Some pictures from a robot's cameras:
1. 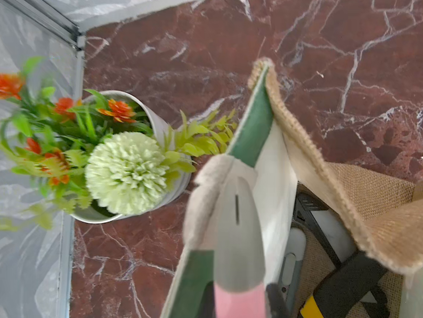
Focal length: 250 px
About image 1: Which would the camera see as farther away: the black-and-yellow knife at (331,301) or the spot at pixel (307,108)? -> spot at pixel (307,108)
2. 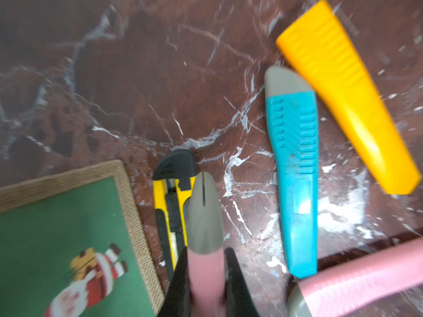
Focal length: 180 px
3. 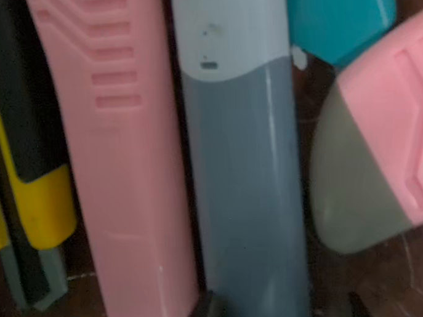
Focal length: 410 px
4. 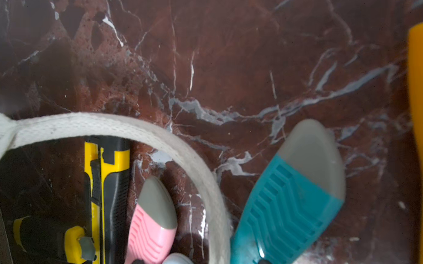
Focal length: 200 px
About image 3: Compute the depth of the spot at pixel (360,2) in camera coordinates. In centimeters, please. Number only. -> 7.5
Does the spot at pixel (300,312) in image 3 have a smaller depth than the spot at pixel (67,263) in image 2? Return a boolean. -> True
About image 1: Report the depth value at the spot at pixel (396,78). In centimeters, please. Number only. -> 27.7
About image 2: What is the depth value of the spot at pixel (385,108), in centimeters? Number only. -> 12.6
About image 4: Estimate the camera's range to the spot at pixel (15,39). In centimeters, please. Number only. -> 20.4
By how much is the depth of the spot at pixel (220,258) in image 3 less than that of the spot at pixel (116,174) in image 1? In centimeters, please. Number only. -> 10.6
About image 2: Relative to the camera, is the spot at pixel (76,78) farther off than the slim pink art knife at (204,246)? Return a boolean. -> True
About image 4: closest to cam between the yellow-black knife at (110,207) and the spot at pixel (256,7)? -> spot at pixel (256,7)
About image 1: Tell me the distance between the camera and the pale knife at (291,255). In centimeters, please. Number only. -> 27.5
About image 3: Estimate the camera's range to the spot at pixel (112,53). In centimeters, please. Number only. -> 9.5
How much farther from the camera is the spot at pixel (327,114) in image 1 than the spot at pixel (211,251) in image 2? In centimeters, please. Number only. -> 23.1
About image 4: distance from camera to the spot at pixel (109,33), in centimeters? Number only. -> 15.0
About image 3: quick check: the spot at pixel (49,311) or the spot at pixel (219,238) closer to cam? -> spot at pixel (219,238)
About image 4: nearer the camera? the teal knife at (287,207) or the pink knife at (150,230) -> teal knife
